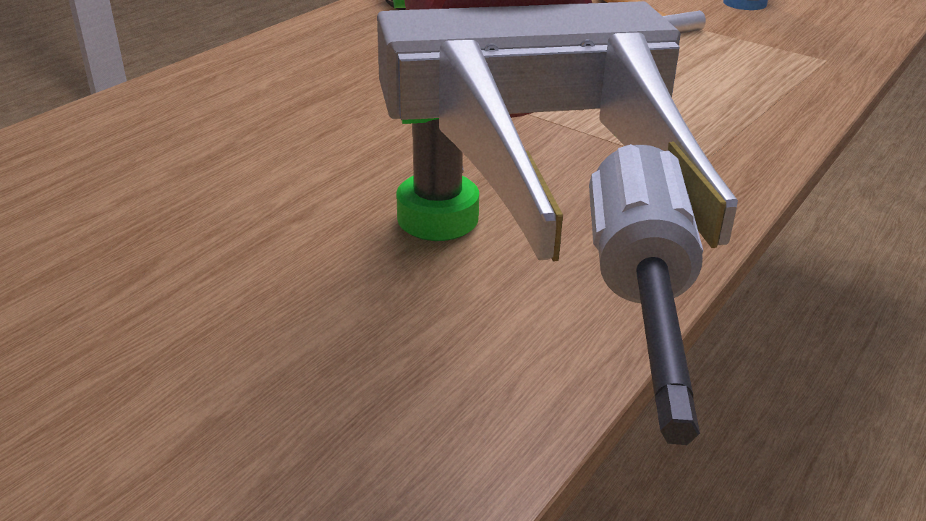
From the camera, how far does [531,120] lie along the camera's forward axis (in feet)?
3.317

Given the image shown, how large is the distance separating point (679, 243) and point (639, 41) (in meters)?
0.115

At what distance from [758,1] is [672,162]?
1.219 m

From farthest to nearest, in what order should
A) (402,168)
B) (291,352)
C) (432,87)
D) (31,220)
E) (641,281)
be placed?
(402,168) > (31,220) > (291,352) > (432,87) > (641,281)

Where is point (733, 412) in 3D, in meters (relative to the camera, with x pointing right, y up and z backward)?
(0.569, -0.319, -1.871)

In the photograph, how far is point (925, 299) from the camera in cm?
220.8

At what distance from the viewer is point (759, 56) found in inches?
46.55

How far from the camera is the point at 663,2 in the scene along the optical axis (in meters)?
1.363

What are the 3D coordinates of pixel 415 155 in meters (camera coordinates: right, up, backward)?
(-0.041, 0.091, -0.778)

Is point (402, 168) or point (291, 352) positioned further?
point (402, 168)

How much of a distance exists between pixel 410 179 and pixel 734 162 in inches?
13.86

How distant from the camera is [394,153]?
940mm

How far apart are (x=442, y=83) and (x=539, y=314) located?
433 mm

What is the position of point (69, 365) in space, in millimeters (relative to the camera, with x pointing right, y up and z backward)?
(-289, -77, -655)

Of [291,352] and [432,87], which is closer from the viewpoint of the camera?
[432,87]

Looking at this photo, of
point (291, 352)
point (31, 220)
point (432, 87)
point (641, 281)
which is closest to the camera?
point (641, 281)

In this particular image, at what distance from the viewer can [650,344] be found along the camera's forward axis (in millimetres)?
186

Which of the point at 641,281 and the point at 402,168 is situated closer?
the point at 641,281

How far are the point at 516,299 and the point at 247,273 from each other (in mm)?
229

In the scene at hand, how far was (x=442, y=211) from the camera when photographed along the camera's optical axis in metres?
0.780

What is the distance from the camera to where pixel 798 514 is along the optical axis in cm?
164.9

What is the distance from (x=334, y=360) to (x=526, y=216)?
0.453 m

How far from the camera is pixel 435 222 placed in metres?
0.785
